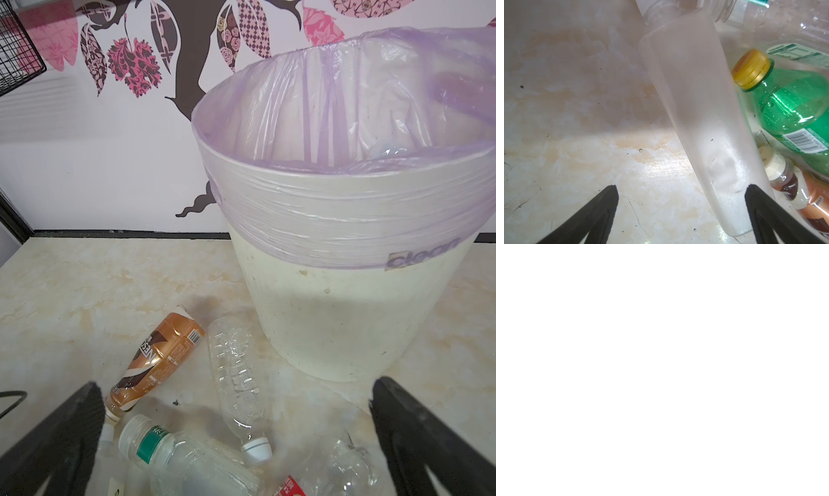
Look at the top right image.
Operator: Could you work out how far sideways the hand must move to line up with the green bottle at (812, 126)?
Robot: For the green bottle at (812, 126): 10.3 centimeters to the right.
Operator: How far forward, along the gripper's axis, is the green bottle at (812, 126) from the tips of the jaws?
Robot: 2.7 centimeters.
